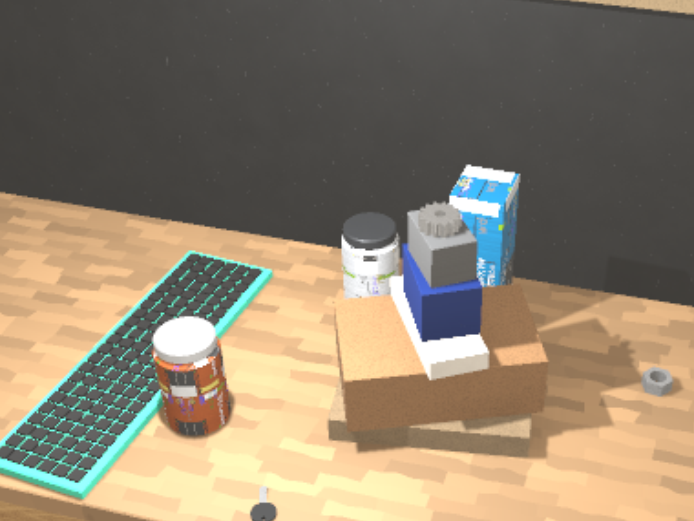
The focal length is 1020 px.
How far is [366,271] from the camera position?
51.20 inches

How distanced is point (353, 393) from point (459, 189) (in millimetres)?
278

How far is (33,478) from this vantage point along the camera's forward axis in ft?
3.693

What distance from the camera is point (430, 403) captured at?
111.3cm

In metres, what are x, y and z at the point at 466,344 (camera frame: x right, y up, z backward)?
(0.128, -0.090, -1.084)

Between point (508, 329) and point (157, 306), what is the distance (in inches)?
18.89

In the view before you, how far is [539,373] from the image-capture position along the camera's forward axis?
1.102 metres

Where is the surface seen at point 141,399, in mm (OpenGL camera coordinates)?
(-239, -163, -1213)

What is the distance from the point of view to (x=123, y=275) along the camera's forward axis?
1.447m

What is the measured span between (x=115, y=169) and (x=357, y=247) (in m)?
0.718

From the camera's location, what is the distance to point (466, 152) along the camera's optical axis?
1598 mm

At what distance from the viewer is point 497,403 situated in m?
1.122

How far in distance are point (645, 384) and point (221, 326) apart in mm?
537

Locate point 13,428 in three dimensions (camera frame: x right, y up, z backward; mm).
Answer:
(-376, -191, -1187)

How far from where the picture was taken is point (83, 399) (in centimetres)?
121.7

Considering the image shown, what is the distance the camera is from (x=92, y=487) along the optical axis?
1.120 m
